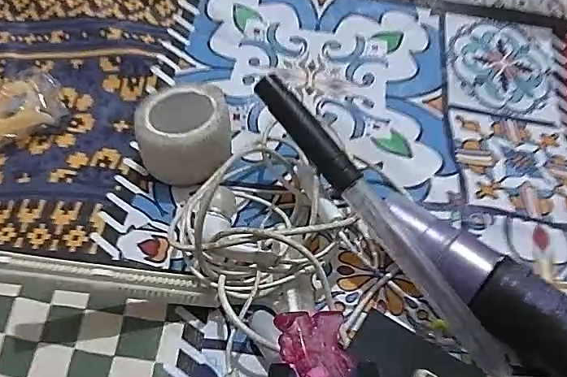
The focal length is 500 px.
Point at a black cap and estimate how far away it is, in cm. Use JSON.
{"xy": [316, 145], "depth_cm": 15.2}
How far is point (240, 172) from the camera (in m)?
0.194
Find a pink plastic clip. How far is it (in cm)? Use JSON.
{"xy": [313, 354], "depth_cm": 14.1}
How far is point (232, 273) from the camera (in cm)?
16.0
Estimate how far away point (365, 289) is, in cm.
17.2
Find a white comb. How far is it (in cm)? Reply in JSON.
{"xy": [98, 279], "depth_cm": 14.8}
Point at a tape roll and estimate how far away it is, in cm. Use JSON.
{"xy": [183, 130], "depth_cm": 18.0}
